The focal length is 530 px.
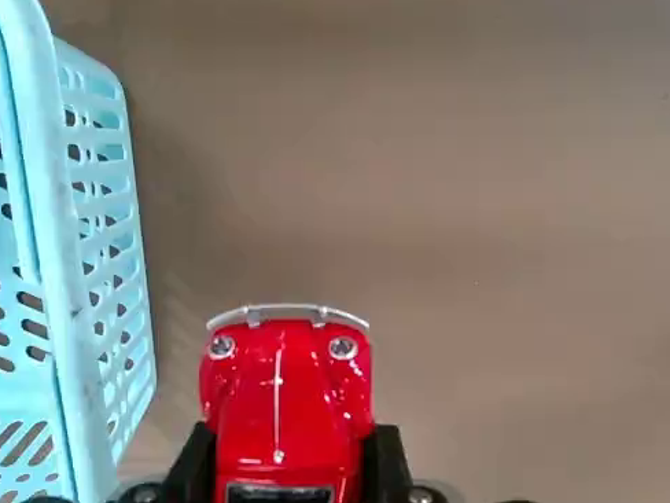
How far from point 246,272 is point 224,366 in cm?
26.6

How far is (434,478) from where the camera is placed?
430 mm

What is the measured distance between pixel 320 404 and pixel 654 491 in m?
0.434

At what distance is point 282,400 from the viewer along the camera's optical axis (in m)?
0.127

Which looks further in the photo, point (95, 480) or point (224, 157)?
point (224, 157)

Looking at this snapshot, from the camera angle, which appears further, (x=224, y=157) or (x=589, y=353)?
(x=589, y=353)

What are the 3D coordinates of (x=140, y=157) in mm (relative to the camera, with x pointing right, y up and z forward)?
(-137, 66, 378)

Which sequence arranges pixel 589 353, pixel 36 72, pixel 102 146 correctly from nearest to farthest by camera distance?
pixel 36 72 → pixel 102 146 → pixel 589 353

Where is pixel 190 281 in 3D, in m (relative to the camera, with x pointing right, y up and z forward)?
(-0.108, -0.022, 0.397)

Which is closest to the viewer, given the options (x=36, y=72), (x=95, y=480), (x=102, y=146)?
(x=36, y=72)

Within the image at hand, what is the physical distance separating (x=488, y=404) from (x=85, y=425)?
300 millimetres

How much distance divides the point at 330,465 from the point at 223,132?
0.296 metres

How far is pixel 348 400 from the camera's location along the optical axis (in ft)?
0.430

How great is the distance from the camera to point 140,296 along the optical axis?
379 millimetres

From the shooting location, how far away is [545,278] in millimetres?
394

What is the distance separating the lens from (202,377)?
0.440 feet

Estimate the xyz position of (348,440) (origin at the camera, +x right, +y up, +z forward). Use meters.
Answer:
(0.003, -0.045, 0.126)

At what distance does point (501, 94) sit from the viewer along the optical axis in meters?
0.368

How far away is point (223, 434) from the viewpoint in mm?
125

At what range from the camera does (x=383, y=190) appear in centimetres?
38.2

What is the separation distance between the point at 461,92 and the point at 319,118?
99mm

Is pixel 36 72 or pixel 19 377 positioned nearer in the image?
pixel 36 72

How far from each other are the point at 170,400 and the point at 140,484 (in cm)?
33.1
